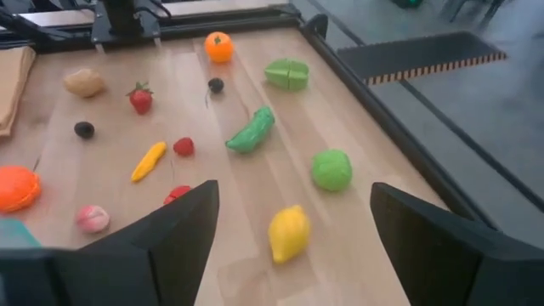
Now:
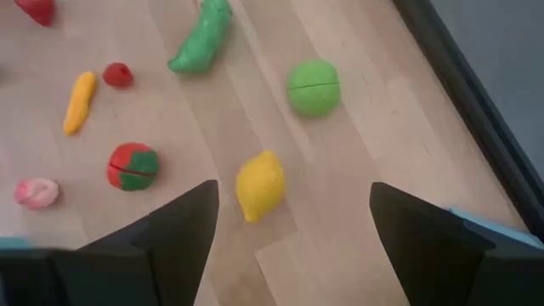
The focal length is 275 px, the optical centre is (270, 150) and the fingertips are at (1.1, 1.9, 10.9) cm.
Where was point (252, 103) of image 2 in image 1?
[282, 177]
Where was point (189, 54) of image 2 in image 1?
[241, 138]
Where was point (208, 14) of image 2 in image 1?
[259, 117]
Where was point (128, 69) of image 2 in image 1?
[193, 143]
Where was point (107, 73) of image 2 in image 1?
[178, 143]
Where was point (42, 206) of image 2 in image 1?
[94, 228]
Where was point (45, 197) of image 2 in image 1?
[99, 222]
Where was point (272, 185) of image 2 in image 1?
[300, 230]
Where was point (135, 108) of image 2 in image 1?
[191, 170]
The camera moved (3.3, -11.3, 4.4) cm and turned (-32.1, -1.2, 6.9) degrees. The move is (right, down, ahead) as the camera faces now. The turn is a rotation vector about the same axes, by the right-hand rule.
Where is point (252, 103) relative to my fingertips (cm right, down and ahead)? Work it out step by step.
In image 1: (282, 177)
Lens distortion: small
With the camera's turn undone = (282, 177) rotated by (32.1, 1.2, -6.9) degrees = (283, 11)
Disparity in y = 11 − 103 = -92 px
Pixels from centre = 11 − 150 = -139 px
Depth = (focal length × move down − pixels from centre × move ahead) / disparity = (275 × (-11.3) − (-139) × 4.4) / (-92) = (-3107.5 − (-611.6)) / (-92) = -2495.9 / (-92) = 27.1 cm
Right of the camera = (x − centre x) × depth / focal length = (252 − 270) × 27.1 / 275 = -1.8 cm
Down from the camera = (y − centre y) × depth / focal length = (103 − 150) × 27.1 / 275 = -4.6 cm
Offset = (right, down, depth) − fingertips = (-1.8, -4.6, 27.1) − (1.1, 1.9, 10.9) = (-2.9, -6.5, 16.2) cm
Would closing now pinch that exact spot? no
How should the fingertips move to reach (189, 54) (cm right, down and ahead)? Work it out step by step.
In image 1: (241, 138)
Lens distortion: small
With the camera's turn undone = (241, 138) rotated by (32.1, 1.2, -6.9) degrees = (229, -34)
Disparity in y = -34 − 54 = -88 px
Pixels from centre = -34 − 150 = -184 px
Depth = (focal length × move down − pixels from centre × move ahead) / disparity = (275 × (-11.3) − (-184) × 4.4) / (-88) = (-3107.5 − (-809.6)) / (-88) = -2297.9 / (-88) = 26.1 cm
Right of the camera = (x − centre x) × depth / focal length = (189 − 270) × 26.1 / 275 = -7.7 cm
Down from the camera = (y − centre y) × depth / focal length = (54 − 150) × 26.1 / 275 = -9.1 cm
Offset = (right, down, depth) − fingertips = (-7.7, -9.1, 26.1) − (1.1, 1.9, 10.9) = (-8.8, -11.0, 15.2) cm
Would closing now pinch that exact spot? no
